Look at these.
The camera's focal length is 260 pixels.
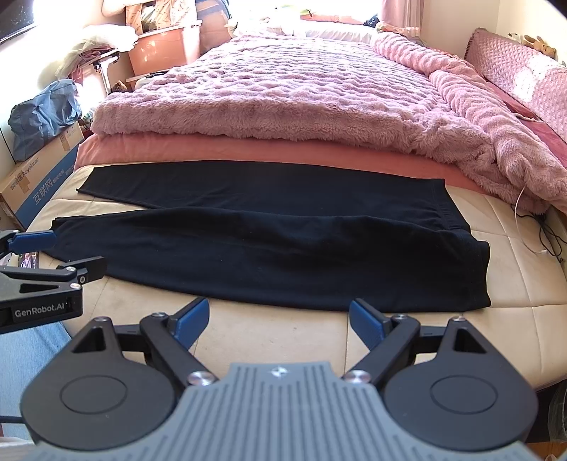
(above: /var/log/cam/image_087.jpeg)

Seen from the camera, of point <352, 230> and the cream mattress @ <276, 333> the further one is point <352, 230>.
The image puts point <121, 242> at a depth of four hundred fifty-nine millimetres.
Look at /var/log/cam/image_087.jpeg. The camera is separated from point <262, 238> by four hundred fifty-one millimetres.
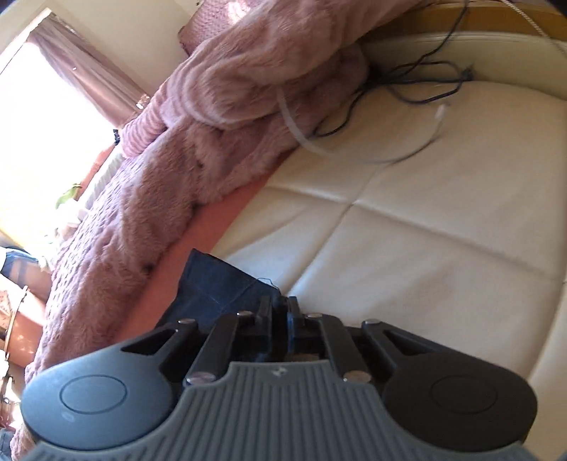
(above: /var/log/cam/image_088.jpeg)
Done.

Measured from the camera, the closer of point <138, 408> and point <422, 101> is point <138, 408>.
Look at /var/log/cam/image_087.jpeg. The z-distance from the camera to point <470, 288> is three hundred eighty-eight millimetres.
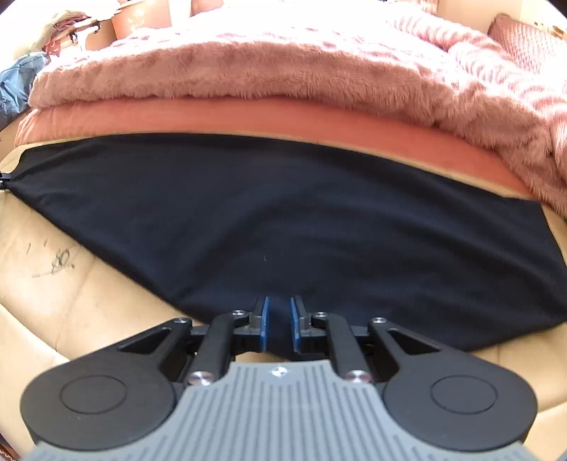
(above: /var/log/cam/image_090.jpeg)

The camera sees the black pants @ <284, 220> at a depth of two hundred forty-seven millimetres.
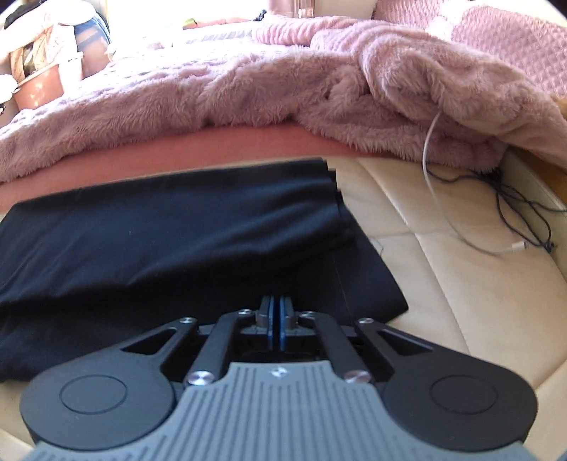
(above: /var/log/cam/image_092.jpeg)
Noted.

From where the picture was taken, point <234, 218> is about one hundred ninety-five millimetres away.
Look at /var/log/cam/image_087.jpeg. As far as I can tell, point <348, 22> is one thousand nine hundred forty-three millimetres from the camera.
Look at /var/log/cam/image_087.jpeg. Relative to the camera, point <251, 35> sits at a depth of one thousand seven hundred forty-six millimetres.
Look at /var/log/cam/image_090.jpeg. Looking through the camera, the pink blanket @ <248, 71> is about three hundred fifty-five millimetres away.
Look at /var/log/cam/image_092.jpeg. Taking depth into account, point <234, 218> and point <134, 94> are three hundred twenty-six millimetres apart.
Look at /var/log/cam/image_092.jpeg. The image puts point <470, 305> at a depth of one hundred sixty-nine millimetres.
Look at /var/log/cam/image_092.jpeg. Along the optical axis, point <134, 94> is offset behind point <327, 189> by one hundred twenty-nine millimetres.
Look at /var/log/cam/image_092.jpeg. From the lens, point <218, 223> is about one hundred ninety-one millimetres away.
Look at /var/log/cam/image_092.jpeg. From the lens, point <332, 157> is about three hundred thirty millimetres away.
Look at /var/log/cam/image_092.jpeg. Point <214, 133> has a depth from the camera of three hundred seventy-three millimetres.
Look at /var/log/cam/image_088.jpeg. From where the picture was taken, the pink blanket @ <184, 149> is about three hundred forty-three millimetres away.
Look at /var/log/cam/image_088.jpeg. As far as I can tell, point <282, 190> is three hundred two millimetres from the camera.
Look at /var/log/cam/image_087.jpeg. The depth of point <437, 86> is one thousand twelve millimetres.
